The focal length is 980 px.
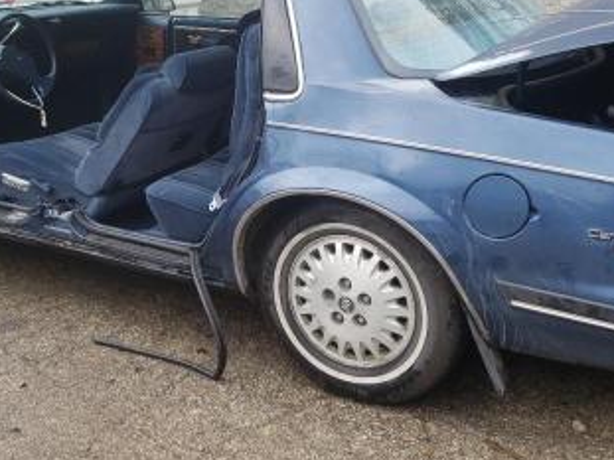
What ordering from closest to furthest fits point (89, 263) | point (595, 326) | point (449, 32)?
point (595, 326) < point (449, 32) < point (89, 263)

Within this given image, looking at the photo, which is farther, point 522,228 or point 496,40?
point 496,40

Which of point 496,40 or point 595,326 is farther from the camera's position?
point 496,40

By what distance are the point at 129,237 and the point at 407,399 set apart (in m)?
1.18

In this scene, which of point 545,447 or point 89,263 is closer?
point 545,447

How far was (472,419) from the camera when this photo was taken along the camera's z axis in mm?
3259

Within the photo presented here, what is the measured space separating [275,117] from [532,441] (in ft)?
4.20

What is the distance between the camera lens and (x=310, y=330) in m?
3.30

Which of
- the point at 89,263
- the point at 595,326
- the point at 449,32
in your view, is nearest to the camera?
the point at 595,326

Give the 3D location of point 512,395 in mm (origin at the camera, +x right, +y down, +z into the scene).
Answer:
(679, 548, 3418)

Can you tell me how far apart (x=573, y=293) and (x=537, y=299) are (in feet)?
0.33

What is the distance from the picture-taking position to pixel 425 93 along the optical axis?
2989 mm

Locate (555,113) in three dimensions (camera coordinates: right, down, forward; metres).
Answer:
(0.83, -0.40, 3.39)

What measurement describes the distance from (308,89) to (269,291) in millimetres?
699

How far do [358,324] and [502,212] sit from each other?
64 cm

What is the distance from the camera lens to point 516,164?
2.83 meters

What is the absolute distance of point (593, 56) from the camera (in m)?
3.43

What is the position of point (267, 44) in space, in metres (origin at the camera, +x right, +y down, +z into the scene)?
(-0.13, -0.62, 3.25)

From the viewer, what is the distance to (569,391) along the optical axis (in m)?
3.44

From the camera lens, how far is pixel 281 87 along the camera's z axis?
3197 mm

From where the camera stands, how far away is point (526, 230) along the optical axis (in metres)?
2.83

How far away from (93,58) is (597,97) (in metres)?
2.58

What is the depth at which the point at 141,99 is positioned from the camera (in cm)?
374
